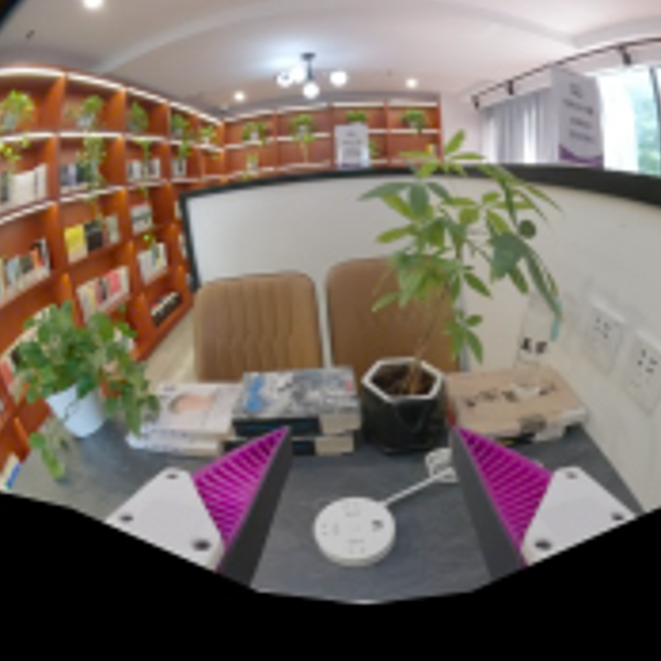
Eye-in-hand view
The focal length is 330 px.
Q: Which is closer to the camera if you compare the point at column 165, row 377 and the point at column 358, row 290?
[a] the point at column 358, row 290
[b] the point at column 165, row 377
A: [a] the point at column 358, row 290
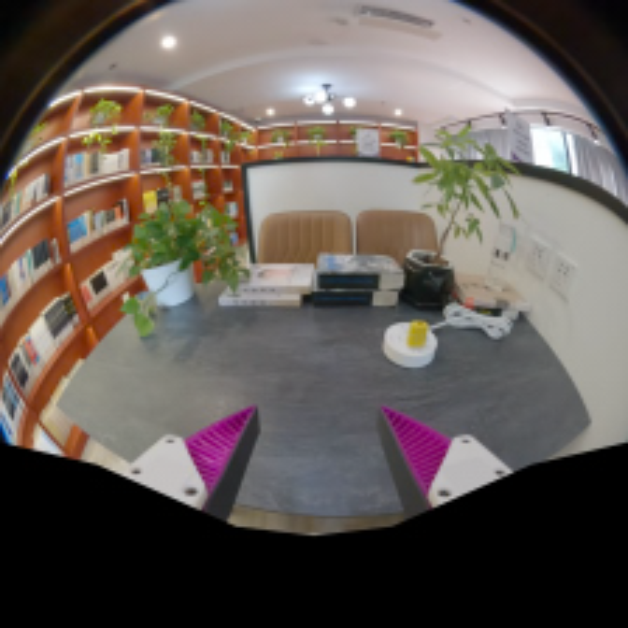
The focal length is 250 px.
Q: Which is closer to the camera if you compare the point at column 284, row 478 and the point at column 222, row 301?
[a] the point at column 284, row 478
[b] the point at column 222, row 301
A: [a] the point at column 284, row 478
